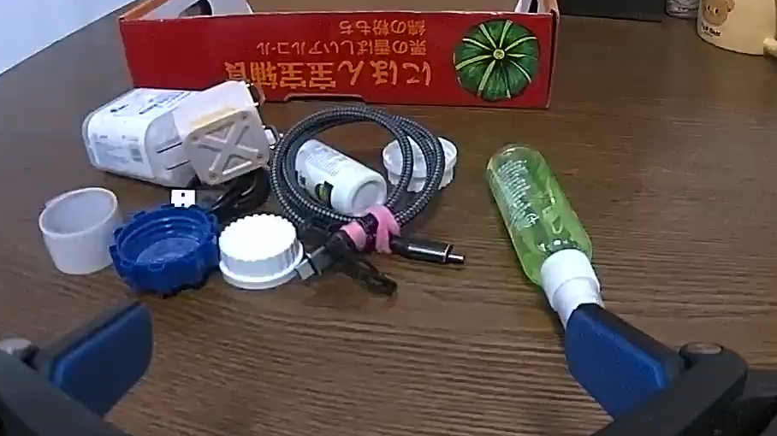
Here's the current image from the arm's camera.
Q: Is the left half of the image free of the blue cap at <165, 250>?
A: no
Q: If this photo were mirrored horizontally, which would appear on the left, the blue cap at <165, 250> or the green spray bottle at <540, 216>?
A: the green spray bottle
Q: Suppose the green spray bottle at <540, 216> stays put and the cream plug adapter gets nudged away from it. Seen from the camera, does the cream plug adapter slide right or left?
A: left
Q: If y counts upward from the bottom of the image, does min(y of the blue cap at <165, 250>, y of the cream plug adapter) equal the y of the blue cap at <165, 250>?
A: yes
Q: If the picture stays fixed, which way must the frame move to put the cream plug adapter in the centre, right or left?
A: left
